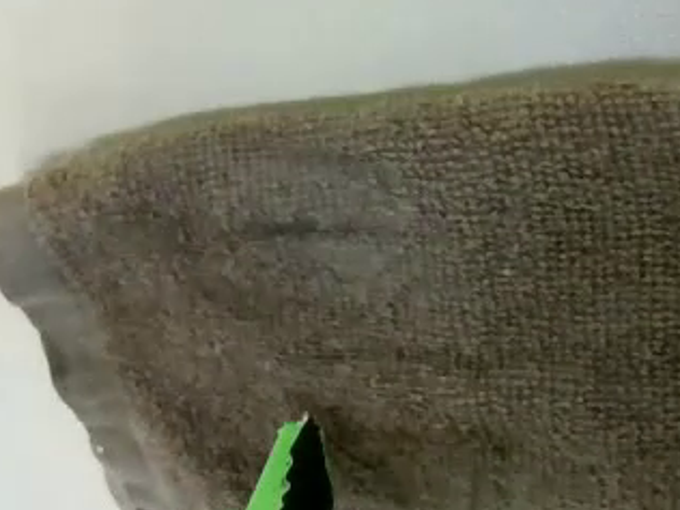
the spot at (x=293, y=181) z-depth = 0.131 m
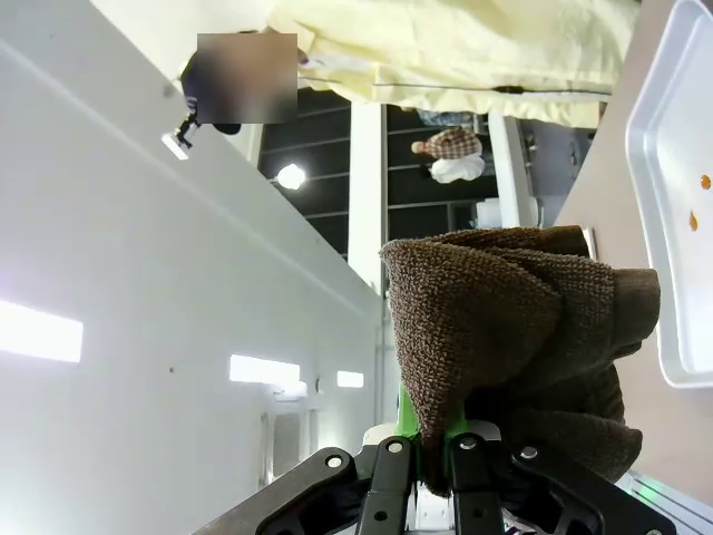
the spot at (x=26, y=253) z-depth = 1.249 m
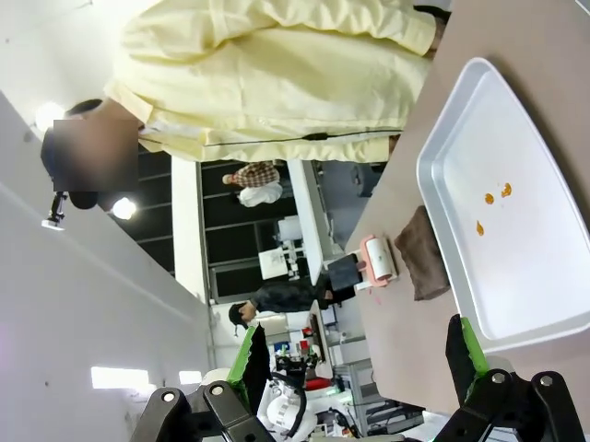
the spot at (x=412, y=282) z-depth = 0.710 m
